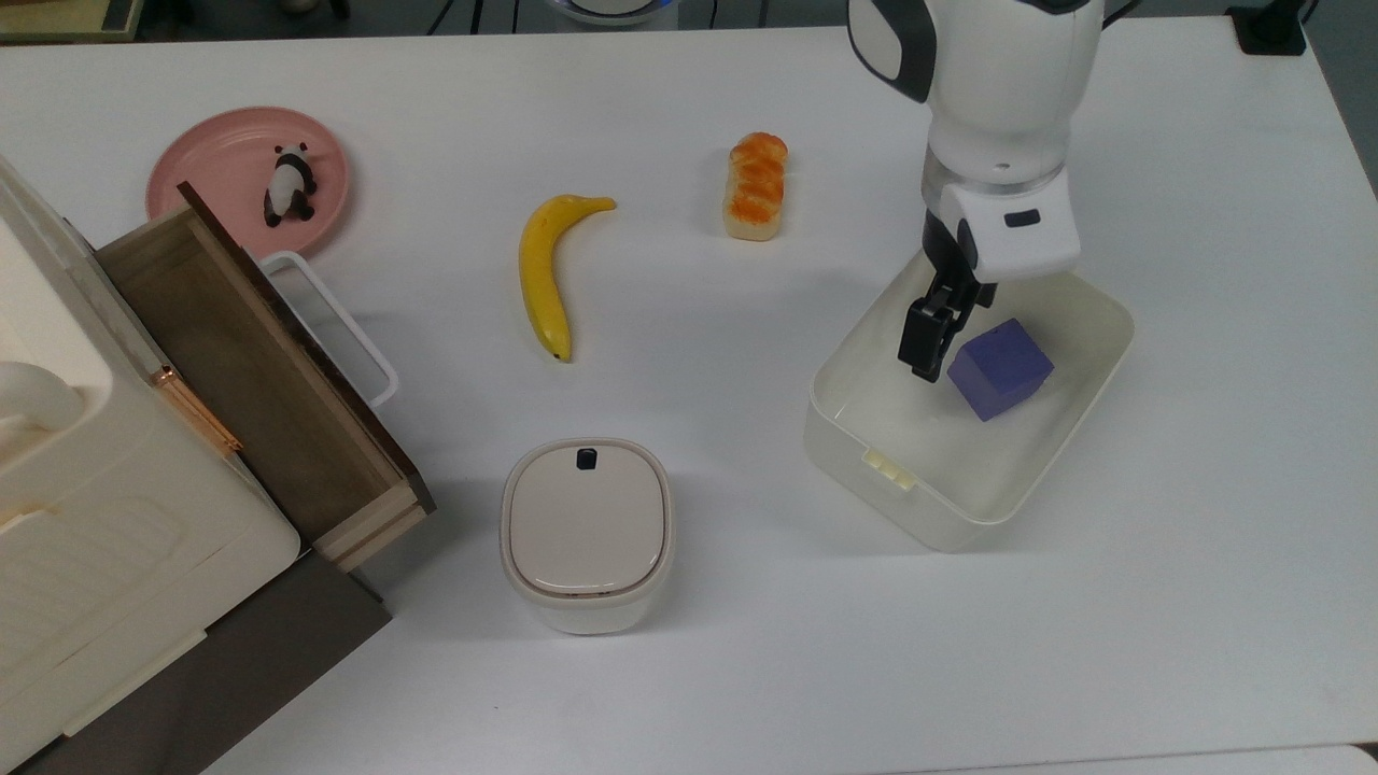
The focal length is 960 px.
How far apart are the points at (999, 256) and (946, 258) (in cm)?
8.7
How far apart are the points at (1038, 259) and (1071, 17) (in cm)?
14.6
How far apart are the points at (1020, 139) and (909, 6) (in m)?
0.103
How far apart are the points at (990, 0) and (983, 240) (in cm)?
14.6
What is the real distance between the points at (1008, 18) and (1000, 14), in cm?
0.5
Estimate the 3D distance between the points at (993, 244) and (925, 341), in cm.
12.4
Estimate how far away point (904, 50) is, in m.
0.584
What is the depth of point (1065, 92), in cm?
54.6
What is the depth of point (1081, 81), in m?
0.549
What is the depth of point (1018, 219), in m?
0.602
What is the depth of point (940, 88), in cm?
58.1
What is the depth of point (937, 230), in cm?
67.3
